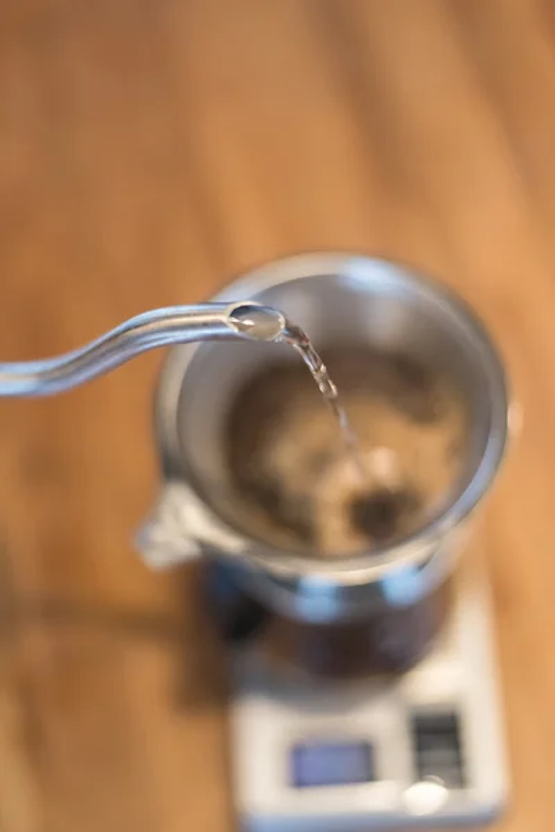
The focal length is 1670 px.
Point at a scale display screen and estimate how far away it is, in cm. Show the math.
Pixel: (330, 764)
Edge pixels: (292, 766), (372, 761)
Span in the image = sqrt((372 - 292)^2 + (766 - 761)^2) = 80 px
Physical span ≈ 3.1 cm
Distance = focal length * physical span / span in the image = 1670 * 3.1 / 80 = 64.7 cm
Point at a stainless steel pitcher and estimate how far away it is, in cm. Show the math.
Pixel: (326, 321)
Edge pixels: (235, 573), (423, 279)
Span in the image = sqrt((423 - 235)^2 + (573 - 279)^2) = 349 px
Physical span ≈ 12.5 cm
Distance = focal length * physical span / span in the image = 1670 * 12.5 / 349 = 59.8 cm
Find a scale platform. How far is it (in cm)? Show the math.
Pixel: (375, 739)
Edge pixels: (233, 775), (497, 706)
Span in the image = sqrt((497 - 233)^2 + (775 - 706)^2) = 273 px
Physical span ≈ 10.4 cm
Distance = focal length * physical span / span in the image = 1670 * 10.4 / 273 = 63.6 cm
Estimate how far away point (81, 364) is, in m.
0.52
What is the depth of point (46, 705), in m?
0.66
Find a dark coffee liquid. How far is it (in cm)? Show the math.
Pixel: (319, 466)
Edge pixels: (231, 480), (464, 419)
Span in the image = sqrt((464 - 231)^2 + (480 - 419)^2) = 241 px
Physical span ≈ 9.2 cm
Distance = focal length * physical span / span in the image = 1670 * 9.2 / 241 = 63.8 cm
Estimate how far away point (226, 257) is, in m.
0.73
